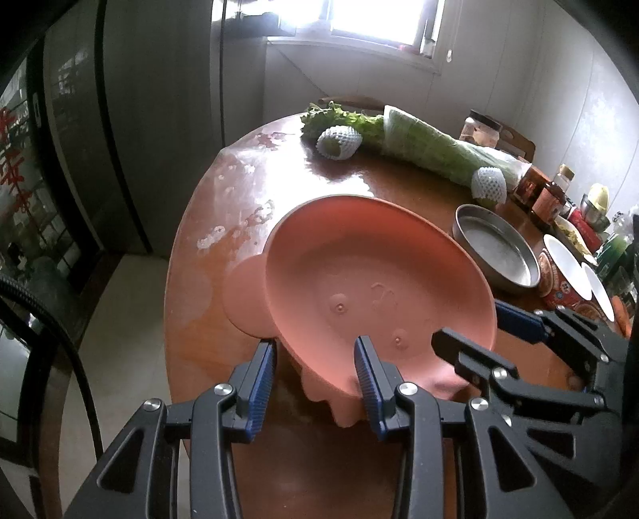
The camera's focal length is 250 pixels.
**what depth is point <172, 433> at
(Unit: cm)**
about 6.1 centimetres

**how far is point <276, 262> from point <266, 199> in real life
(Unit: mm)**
about 136 millimetres

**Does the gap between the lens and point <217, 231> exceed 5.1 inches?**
yep

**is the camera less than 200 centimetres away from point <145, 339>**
yep

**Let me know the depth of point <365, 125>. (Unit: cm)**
about 32.8 centimetres

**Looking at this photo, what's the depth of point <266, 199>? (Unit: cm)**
about 24.8 centimetres

